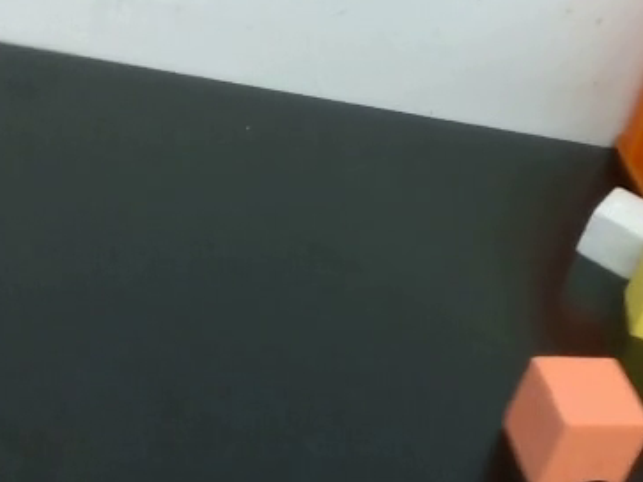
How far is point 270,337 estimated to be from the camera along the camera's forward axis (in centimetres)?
43.9

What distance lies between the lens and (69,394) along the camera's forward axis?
39.1 centimetres

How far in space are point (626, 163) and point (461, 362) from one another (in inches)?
9.20

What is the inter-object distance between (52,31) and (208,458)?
0.302 metres

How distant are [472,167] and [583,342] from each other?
0.145 m

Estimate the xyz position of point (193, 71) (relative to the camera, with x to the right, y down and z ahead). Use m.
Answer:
(-0.072, -0.095, 0.608)

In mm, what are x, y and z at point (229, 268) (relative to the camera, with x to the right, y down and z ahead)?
(-40, 12, 471)

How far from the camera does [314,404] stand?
413mm

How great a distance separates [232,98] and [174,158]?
77 mm

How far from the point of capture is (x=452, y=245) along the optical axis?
0.523 metres

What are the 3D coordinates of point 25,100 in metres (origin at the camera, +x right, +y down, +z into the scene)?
(-0.148, -0.071, 0.549)

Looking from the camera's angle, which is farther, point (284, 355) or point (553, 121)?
point (553, 121)

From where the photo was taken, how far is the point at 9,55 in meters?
0.583

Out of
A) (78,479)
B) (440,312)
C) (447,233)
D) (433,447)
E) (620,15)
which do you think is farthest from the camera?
(620,15)

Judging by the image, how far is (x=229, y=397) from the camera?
15.99 inches

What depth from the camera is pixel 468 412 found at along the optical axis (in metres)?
0.428

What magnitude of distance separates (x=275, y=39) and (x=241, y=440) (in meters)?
0.278

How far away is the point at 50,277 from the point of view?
1.448ft

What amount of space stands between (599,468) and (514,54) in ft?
0.942

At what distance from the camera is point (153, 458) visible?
375 millimetres

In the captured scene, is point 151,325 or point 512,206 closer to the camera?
point 151,325

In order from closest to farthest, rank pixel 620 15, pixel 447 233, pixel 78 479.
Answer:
1. pixel 78 479
2. pixel 447 233
3. pixel 620 15

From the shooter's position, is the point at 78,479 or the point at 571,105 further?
the point at 571,105
